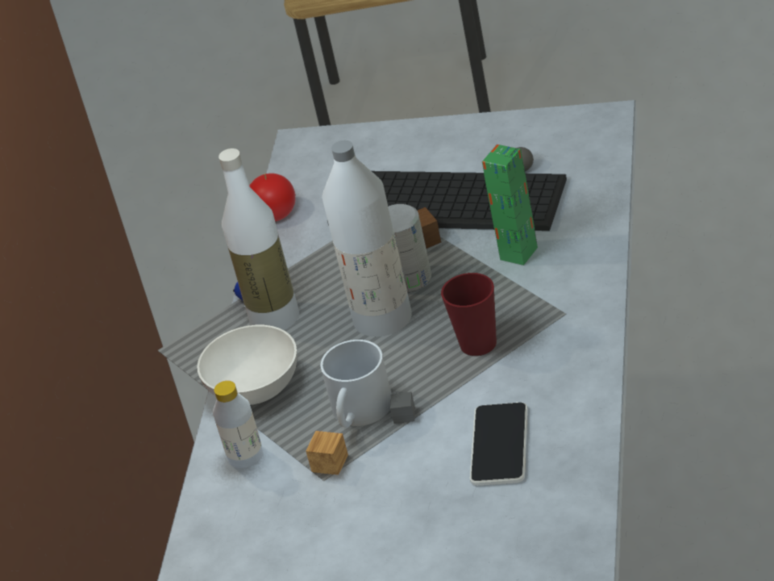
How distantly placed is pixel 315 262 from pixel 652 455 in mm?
1125

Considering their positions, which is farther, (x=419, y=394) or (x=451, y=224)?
(x=451, y=224)

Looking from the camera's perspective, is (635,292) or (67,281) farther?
(635,292)

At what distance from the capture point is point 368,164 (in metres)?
3.358

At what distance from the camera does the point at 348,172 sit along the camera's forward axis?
2.859 m

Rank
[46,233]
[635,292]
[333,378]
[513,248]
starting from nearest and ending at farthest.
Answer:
1. [333,378]
2. [513,248]
3. [46,233]
4. [635,292]

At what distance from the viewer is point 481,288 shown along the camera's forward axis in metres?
2.930

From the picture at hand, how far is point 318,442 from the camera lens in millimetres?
2799

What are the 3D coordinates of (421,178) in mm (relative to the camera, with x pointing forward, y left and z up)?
(3271, -54, 177)

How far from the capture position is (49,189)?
131.01 inches

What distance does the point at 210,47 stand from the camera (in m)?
5.532

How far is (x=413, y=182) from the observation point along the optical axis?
326.7 centimetres

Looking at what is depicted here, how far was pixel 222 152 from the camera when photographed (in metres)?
2.913

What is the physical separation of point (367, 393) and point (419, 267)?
0.290 metres

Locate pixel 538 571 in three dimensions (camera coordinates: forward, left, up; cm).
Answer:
(260.0, -19.1, -35.4)

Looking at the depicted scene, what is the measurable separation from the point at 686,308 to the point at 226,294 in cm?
104.9

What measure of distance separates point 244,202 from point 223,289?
1.773 metres

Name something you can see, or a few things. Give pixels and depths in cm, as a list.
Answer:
- bowl [250,361]: 300.5 cm
